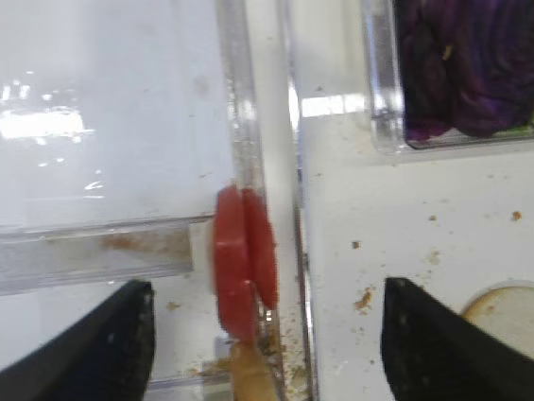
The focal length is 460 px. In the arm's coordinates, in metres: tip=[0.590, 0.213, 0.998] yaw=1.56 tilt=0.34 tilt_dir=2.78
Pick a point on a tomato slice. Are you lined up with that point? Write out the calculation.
Tomato slice: pixel (259, 232)
Spot straight below the gripper: (241, 253)
Error right in the image ≈ 0.008 m
Error up in the image ≈ 0.010 m
Image right, in the arm's axes = (cos(yaw), sin(yaw)) = (cos(1.56), sin(1.56)) = (0.011, 1.000)
Image up, in the arm's axes = (-sin(yaw), cos(yaw)) = (-1.000, 0.011)
Move = error right × image right + error up × image up = 0.008 × (0.011, 1.000) + 0.010 × (-1.000, 0.011) = (-0.010, 0.008) m
New position = tip + move = (0.590, 0.213) + (-0.010, 0.008) = (0.580, 0.221) m
Distance to move = √((-0.010)² + 0.008²) = 0.013 m
Lined up (within 0.02 m)? 0.013 < 0.02, so yes
